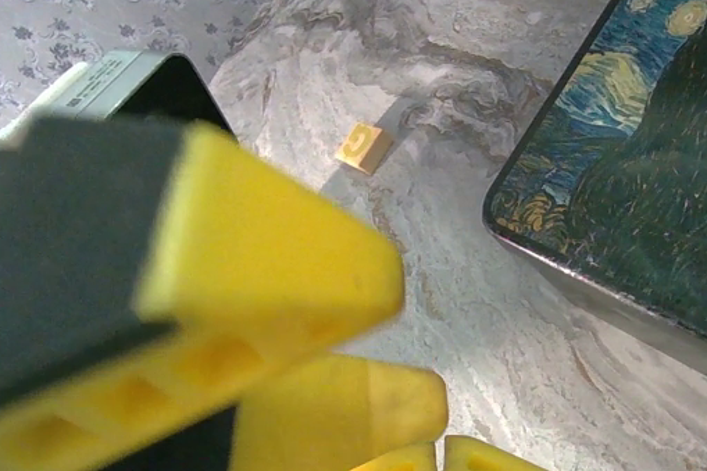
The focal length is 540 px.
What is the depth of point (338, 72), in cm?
44.7
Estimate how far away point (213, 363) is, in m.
0.075
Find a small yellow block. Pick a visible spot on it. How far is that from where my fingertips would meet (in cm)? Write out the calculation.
Where the fingertips would meet: at (439, 468), depth ≈ 9.3 cm
Small yellow block: at (363, 147), depth ≈ 36.9 cm
Ahead = object depth − fingertip depth = 36.9 − 9.3 = 27.6 cm
Right of the fingertips ≈ -4.9 cm
Down from the fingertips ≈ -11.4 cm
Straight-line distance = √(ahead² + right² + down²) = √(27.6² + (-4.9)² + (-11.4)²) = 30.3 cm
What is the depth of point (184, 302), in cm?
6.6
